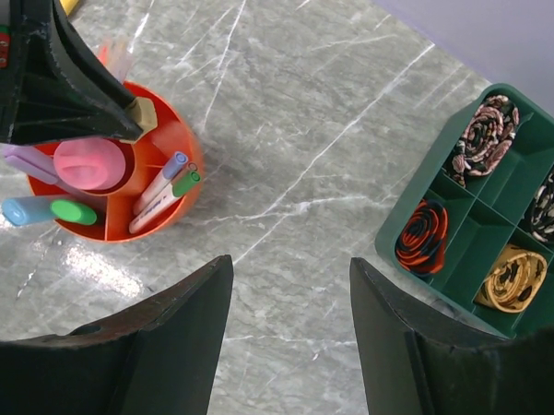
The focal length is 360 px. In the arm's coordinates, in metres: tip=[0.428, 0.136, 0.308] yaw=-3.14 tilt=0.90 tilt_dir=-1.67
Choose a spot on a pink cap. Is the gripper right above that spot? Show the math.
Pink cap: at (89, 163)
Going straight down, the gripper lands at: (269, 239)
Gap right in the image: about -0.139 m
Gap up in the image: about 0.062 m
Image right, in the arm's axes = (cos(yaw), sin(yaw)) = (cos(-3.14), sin(-3.14)) = (-1.000, -0.002)
Image up, in the arm's axes = (-sin(yaw), cos(yaw)) = (0.002, -1.000)
Move = gap right * image right + gap up * image up = -0.139 * (-1.000, -0.002) + 0.062 * (0.002, -1.000) = (0.139, -0.062) m
Target = tip + move = (0.428, 0.136) + (0.139, -0.062) = (0.567, 0.074) m
Length of the move = sqrt(0.139^2 + (-0.062)^2) = 0.152 m
Lined up (within 0.02 m)? 0.152 >= 0.02, so no
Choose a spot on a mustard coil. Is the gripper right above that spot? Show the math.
Mustard coil: at (510, 278)
Going straight down, the gripper lands at: (269, 239)
Gap right in the image: about 0.288 m
Gap up in the image: about -0.045 m
Image right, in the arm's axes = (cos(yaw), sin(yaw)) = (cos(-3.14), sin(-3.14)) = (-1.000, -0.002)
Image up, in the arm's axes = (-sin(yaw), cos(yaw)) = (0.002, -1.000)
Move = gap right * image right + gap up * image up = 0.288 * (-1.000, -0.002) + (-0.045) * (0.002, -1.000) = (-0.288, 0.044) m
Target = tip + move = (0.428, 0.136) + (-0.288, 0.044) = (0.140, 0.180) m
Length of the move = sqrt((-0.288)^2 + 0.044^2) = 0.291 m
Lined up (within 0.02 m)? 0.291 >= 0.02, so no
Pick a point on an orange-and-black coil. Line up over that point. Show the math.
Orange-and-black coil: at (422, 235)
Going straight down, the gripper lands at: (269, 239)
Gap right in the image: about 0.176 m
Gap up in the image: about 0.007 m
Image right, in the arm's axes = (cos(yaw), sin(yaw)) = (cos(-3.14), sin(-3.14)) = (-1.000, -0.002)
Image up, in the arm's axes = (-sin(yaw), cos(yaw)) = (0.002, -1.000)
Move = gap right * image right + gap up * image up = 0.176 * (-1.000, -0.002) + 0.007 * (0.002, -1.000) = (-0.176, -0.007) m
Target = tip + move = (0.428, 0.136) + (-0.176, -0.007) = (0.252, 0.129) m
Length of the move = sqrt((-0.176)^2 + (-0.007)^2) = 0.176 m
Lined up before moving (within 0.02 m)? 0.176 >= 0.02, so no
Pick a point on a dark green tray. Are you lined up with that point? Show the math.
Dark green tray: at (475, 244)
Going straight down, the gripper lands at: (269, 239)
Gap right in the image: about 0.262 m
Gap up in the image: about -0.005 m
Image right, in the arm's axes = (cos(yaw), sin(yaw)) = (cos(-3.14), sin(-3.14)) = (-1.000, -0.002)
Image up, in the arm's axes = (-sin(yaw), cos(yaw)) = (0.002, -1.000)
Move = gap right * image right + gap up * image up = 0.262 * (-1.000, -0.002) + (-0.005) * (0.002, -1.000) = (-0.262, 0.004) m
Target = tip + move = (0.428, 0.136) + (-0.262, 0.004) = (0.166, 0.140) m
Length of the move = sqrt((-0.262)^2 + 0.004^2) = 0.262 m
Lined up (within 0.02 m)? 0.262 >= 0.02, so no
